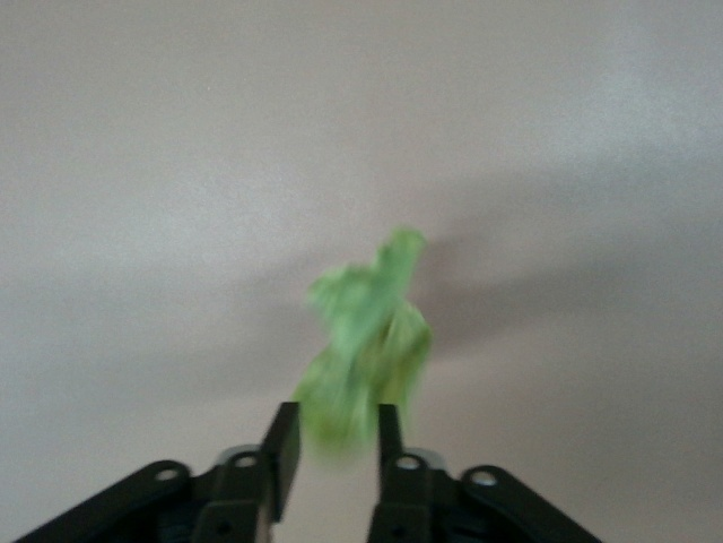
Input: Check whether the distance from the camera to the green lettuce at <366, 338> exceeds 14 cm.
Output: Yes.
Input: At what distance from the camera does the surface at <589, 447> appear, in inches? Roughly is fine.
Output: I'd say 14 in.
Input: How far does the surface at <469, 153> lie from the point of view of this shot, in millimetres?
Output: Maybe 331 mm.
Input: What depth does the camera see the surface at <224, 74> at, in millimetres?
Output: Its depth is about 330 mm.
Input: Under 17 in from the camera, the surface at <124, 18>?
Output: Yes.
